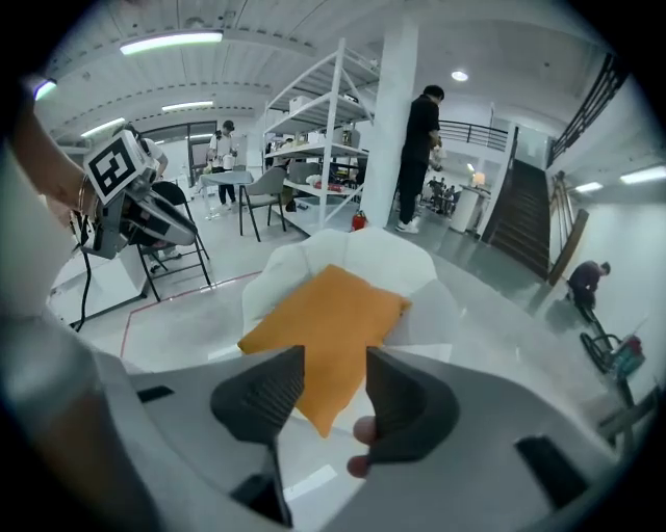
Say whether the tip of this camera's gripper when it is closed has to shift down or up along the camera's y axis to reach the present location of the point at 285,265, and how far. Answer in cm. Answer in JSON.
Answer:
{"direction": "up", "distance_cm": 6.8}

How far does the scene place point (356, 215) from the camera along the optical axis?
1.444 meters

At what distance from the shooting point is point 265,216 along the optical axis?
242.2 cm

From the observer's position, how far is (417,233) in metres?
1.698

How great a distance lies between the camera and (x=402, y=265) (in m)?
0.650

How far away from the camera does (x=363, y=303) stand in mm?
511

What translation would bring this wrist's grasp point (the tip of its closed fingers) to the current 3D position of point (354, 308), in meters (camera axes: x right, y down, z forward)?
(0.070, 0.074, 0.391)

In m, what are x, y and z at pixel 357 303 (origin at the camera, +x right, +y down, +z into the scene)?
(0.075, 0.117, 0.511)

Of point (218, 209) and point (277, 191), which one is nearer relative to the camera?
point (277, 191)

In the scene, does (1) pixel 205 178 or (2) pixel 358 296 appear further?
(1) pixel 205 178

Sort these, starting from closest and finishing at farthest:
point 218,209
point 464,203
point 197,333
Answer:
1. point 197,333
2. point 464,203
3. point 218,209

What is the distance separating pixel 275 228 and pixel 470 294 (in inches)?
91.11

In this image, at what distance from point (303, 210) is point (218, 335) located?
4.112ft

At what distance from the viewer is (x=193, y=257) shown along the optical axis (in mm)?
1290

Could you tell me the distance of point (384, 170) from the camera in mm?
1251

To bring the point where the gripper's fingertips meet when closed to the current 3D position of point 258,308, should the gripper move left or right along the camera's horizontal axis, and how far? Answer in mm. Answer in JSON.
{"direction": "left", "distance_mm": 295}

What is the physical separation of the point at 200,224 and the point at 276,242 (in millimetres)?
1562

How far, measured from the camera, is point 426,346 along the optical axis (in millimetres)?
464

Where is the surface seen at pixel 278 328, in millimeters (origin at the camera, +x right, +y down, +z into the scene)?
(-178, 189, 461)

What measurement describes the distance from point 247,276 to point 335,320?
3.235 feet

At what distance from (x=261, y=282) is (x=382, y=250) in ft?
1.809

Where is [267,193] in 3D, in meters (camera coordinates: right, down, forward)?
(-0.703, -0.790, 1.482)

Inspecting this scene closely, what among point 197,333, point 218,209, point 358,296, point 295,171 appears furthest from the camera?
point 218,209

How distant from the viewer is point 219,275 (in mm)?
1117

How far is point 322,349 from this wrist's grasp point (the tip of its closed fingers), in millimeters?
343

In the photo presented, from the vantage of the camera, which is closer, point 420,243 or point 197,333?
point 197,333

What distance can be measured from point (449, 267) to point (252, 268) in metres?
1.674
